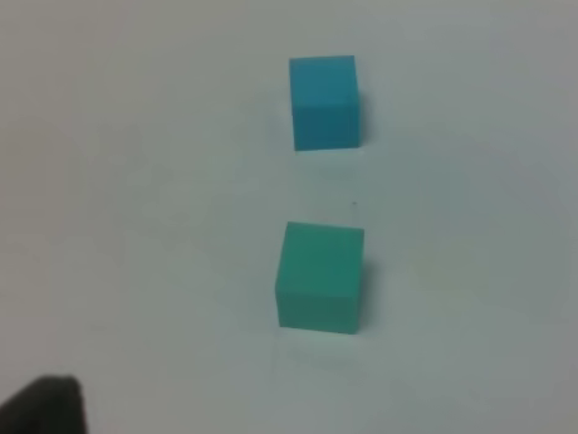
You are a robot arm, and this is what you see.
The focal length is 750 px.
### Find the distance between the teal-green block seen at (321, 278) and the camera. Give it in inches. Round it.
about 14 inches

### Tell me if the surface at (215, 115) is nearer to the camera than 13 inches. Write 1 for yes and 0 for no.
0

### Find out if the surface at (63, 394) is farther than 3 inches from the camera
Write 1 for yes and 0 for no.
1

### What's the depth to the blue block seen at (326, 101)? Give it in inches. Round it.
about 17 inches

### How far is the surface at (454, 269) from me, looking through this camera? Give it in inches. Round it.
about 16 inches

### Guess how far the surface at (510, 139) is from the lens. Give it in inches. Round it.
about 18 inches

